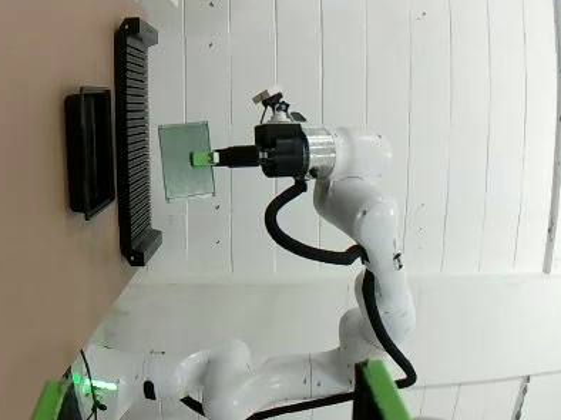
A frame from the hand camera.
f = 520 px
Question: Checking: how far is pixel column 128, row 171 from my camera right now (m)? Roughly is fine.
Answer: 0.93 meters

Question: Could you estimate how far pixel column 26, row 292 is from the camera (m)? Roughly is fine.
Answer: 0.54 meters

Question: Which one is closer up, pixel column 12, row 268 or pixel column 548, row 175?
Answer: Pixel column 12, row 268

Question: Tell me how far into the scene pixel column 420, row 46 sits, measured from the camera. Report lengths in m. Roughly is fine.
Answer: 2.00 meters

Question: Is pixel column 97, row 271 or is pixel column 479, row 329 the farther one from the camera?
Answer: Pixel column 479, row 329

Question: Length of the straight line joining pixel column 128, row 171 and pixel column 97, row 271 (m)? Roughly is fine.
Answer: 0.21 meters

